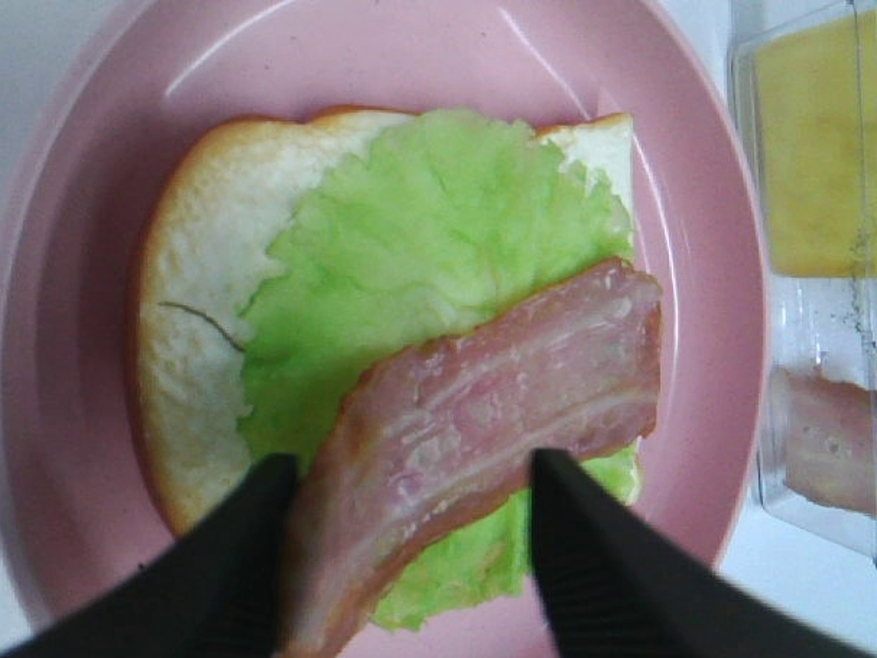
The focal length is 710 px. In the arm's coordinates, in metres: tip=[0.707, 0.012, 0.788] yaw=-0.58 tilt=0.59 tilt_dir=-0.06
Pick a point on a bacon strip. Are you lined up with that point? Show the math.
Bacon strip: pixel (438, 427)
Going straight down, the gripper lands at: (377, 483)
Error right in the image ≈ 0.019 m
Error up in the image ≈ 0.006 m
Image right, in the arm's axes = (cos(yaw), sin(yaw)) = (cos(-0.58), sin(-0.58)) = (0.836, -0.548)
Image up, in the arm's axes = (-sin(yaw), cos(yaw)) = (0.548, 0.836)
Move = error right × image right + error up × image up = 0.019 × (0.836, -0.548) + 0.006 × (0.548, 0.836) = (0.019, -0.005) m
New position = tip + move = (0.707, 0.012) + (0.019, -0.005) = (0.726, 0.007) m
Distance to move = √(0.019² + (-0.005)²) = 0.01965 m
Lined up (within 0.02 m)? 0.01965 < 0.02, so yes
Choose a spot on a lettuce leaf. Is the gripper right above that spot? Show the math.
Lettuce leaf: pixel (425, 235)
Going straight down, the gripper lands at: (377, 483)
Error right in the image ≈ 0.022 m
Error up in the image ≈ 0.047 m
Image right, in the arm's axes = (cos(yaw), sin(yaw)) = (cos(-0.58), sin(-0.58)) = (0.836, -0.548)
Image up, in the arm's axes = (-sin(yaw), cos(yaw)) = (0.548, 0.836)
Move = error right × image right + error up × image up = 0.022 × (0.836, -0.548) + 0.047 × (0.548, 0.836) = (0.044, 0.027) m
New position = tip + move = (0.707, 0.012) + (0.044, 0.027) = (0.751, 0.039) m
Distance to move = √(0.044² + 0.027²) = 0.052 m
Lined up (within 0.02 m)? 0.052 ≥ 0.02, so no
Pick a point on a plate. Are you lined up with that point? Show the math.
Plate: pixel (172, 68)
Going straight down, the gripper lands at: (377, 483)
Error right in the image ≈ -0.029 m
Error up in the image ≈ 0.077 m
Image right, in the arm's axes = (cos(yaw), sin(yaw)) = (cos(-0.58), sin(-0.58)) = (0.836, -0.548)
Image up, in the arm's axes = (-sin(yaw), cos(yaw)) = (0.548, 0.836)
Move = error right × image right + error up × image up = -0.029 × (0.836, -0.548) + 0.077 × (0.548, 0.836) = (0.018, 0.080) m
New position = tip + move = (0.707, 0.012) + (0.018, 0.080) = (0.725, 0.092) m
Distance to move = √(0.018² + 0.080²) = 0.082 m
Lined up (within 0.02 m)? 0.082 ≥ 0.02, so no
